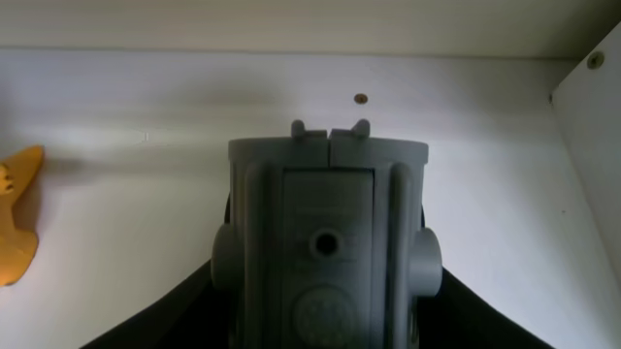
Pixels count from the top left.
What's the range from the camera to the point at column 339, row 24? 17.0 cm
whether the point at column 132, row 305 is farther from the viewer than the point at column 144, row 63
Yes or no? no
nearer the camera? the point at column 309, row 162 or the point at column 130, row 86 the point at column 309, row 162
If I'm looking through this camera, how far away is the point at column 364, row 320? 6.5 cm
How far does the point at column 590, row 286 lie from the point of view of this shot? 12.6 cm
